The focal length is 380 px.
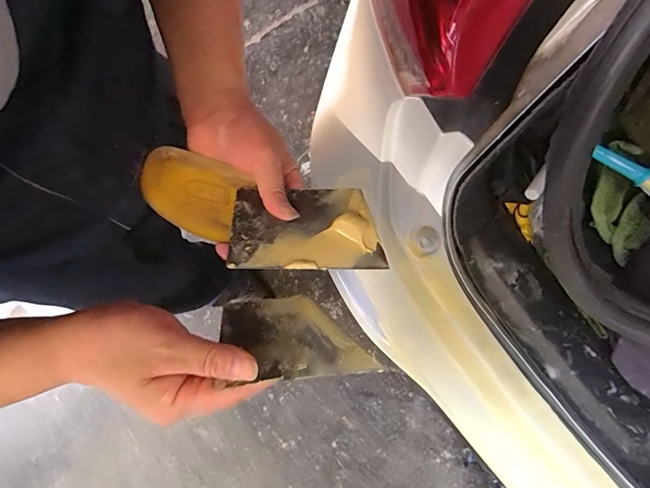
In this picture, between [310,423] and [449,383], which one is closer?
[449,383]

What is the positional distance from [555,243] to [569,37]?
6.15 inches

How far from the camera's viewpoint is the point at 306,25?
1.476m

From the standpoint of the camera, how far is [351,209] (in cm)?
30.6

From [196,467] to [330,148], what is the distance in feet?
3.537

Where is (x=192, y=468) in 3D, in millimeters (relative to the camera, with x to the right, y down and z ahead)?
(-401, 679, 1141)

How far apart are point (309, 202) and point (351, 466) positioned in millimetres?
1107

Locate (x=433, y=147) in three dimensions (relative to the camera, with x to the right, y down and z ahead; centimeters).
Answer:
(12.1, -10.8, 42.1)

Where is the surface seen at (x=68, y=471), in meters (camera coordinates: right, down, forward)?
(-0.772, 0.685, 1.132)

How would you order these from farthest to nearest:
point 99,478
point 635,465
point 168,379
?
point 99,478 → point 635,465 → point 168,379

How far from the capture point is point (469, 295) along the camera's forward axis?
0.498m

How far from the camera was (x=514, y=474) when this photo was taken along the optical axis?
1.667 feet

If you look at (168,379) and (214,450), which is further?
(214,450)

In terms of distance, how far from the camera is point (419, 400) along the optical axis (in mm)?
1176

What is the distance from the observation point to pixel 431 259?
50.5 centimetres

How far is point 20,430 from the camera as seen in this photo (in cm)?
116.2

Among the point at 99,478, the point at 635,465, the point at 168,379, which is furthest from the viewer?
the point at 99,478

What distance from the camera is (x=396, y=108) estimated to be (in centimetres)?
43.2

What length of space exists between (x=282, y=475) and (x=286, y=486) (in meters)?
0.034

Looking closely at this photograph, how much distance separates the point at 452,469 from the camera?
3.813ft

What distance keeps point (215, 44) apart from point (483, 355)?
466mm

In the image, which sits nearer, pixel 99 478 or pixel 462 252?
pixel 462 252

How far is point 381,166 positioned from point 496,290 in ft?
0.718
